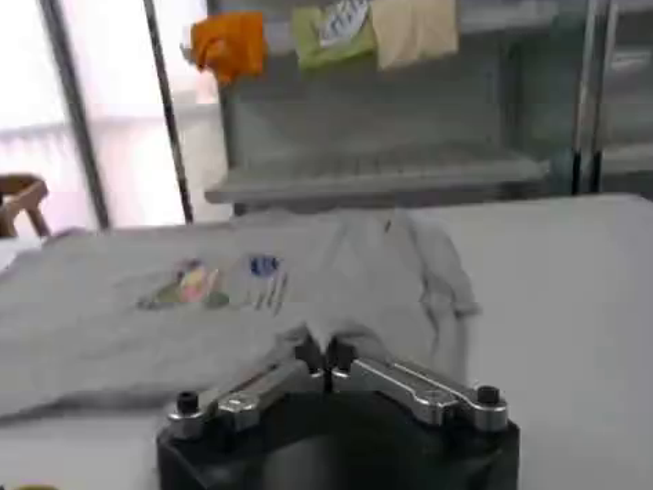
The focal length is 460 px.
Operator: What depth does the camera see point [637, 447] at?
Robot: About 25.3 cm from the camera.
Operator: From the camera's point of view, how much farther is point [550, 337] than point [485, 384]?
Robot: Point [550, 337] sits 5.0 cm further back.
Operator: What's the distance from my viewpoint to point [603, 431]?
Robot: 26.8 cm, roughly.
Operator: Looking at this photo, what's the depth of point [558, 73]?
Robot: 107.5 cm.
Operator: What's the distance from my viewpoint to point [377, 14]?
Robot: Somewhere near 114.7 cm.
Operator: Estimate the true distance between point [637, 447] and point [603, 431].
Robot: About 1.8 cm, straight-line.
